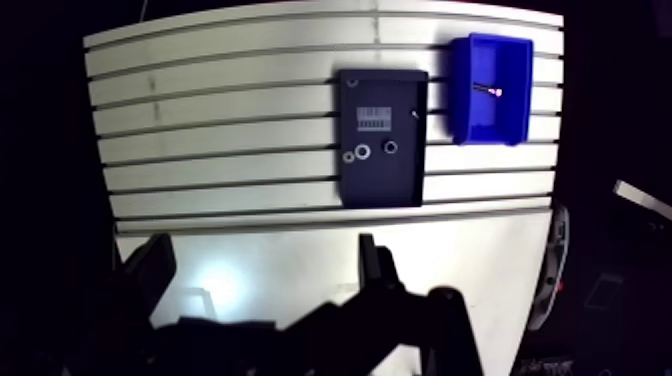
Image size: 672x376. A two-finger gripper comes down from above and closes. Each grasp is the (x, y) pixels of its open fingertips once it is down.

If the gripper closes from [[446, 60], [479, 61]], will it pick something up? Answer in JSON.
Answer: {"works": true}

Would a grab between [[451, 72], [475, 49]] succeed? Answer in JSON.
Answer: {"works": false, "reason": "off_balance"}

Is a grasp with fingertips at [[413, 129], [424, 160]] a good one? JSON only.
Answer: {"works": false, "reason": "finger_hits_object"}

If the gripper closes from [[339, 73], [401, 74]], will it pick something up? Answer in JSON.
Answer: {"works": false, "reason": "finger_hits_object"}

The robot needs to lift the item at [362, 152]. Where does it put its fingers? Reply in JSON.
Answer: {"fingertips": [[331, 139], [380, 139]]}

